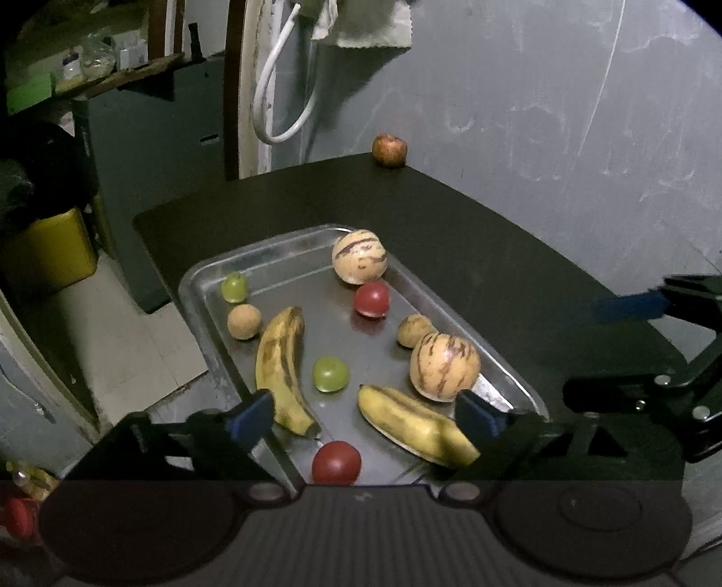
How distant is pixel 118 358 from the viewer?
0.996m

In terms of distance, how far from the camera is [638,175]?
32.3 cm

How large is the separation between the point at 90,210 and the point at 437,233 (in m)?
1.582

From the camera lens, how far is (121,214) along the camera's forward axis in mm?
836

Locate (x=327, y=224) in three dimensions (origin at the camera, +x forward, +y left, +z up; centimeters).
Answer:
(37.3, 4.4, 10.1)

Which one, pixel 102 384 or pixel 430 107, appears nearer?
pixel 430 107

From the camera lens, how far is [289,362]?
219mm

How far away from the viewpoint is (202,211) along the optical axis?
384mm

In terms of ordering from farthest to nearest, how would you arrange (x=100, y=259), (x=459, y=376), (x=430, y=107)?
(x=100, y=259), (x=430, y=107), (x=459, y=376)

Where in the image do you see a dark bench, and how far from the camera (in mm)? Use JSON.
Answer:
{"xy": [518, 270], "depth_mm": 404}

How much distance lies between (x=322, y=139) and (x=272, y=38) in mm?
286

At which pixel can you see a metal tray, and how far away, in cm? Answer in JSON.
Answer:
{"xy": [198, 289], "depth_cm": 28.6}

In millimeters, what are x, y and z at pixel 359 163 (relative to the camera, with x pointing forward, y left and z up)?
(567, 11, 270)

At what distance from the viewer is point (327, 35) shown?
1.371 ft

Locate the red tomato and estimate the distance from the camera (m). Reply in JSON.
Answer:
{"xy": [336, 463], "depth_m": 0.180}

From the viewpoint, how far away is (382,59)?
1.677 ft

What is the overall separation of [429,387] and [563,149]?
0.418 meters

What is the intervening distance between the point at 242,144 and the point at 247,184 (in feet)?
1.203

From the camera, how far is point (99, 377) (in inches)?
36.31

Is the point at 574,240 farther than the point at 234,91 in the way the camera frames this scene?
No
